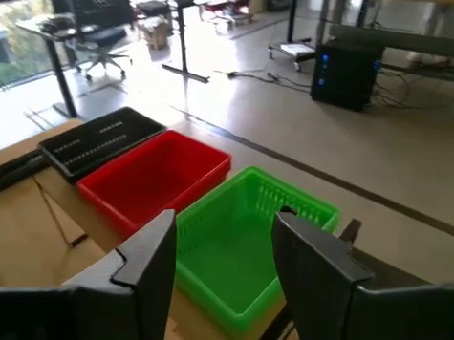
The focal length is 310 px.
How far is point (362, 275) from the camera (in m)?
0.062
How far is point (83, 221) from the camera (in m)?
0.413
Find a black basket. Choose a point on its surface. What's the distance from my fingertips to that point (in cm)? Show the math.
Where the fingertips would meet: pixel (226, 222), depth ~ 10.9 cm
Black basket: pixel (90, 144), depth ~ 47.1 cm
Forward = object depth - fingertip depth = 47.1 - 10.9 = 36.2 cm
Right of the fingertips ~ -17.3 cm
Down from the fingertips ~ -5.6 cm
Distance = sqrt(forward**2 + right**2 + down**2) = sqrt(36.2**2 + (-17.3)**2 + (-5.6)**2) = 40.5 cm
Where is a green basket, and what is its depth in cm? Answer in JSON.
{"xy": [226, 269], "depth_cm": 33.8}
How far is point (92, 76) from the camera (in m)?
3.649
